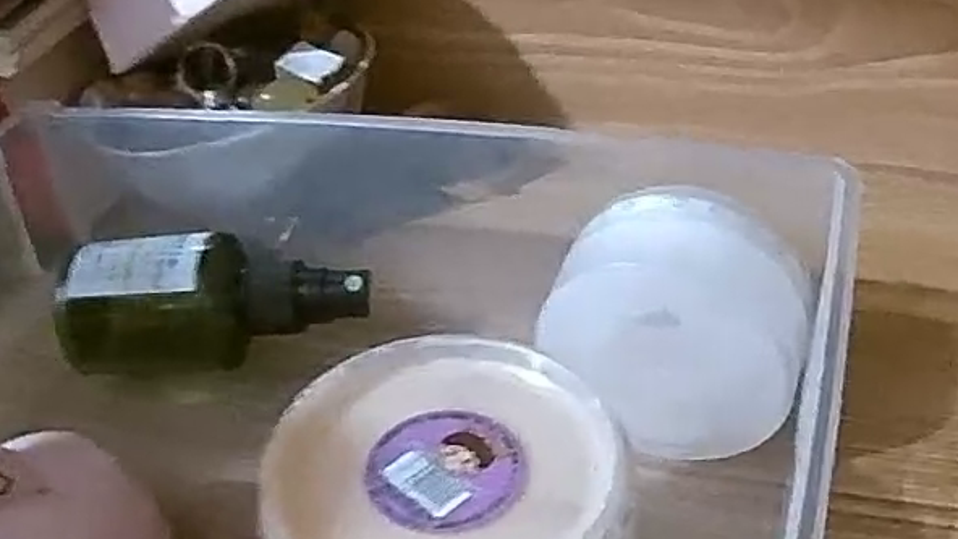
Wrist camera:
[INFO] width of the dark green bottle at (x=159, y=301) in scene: 39 mm.
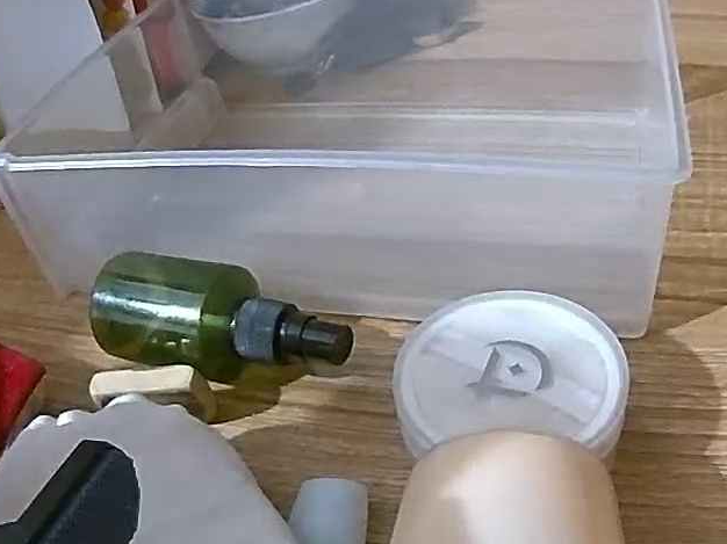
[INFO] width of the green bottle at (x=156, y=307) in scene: 39 mm.
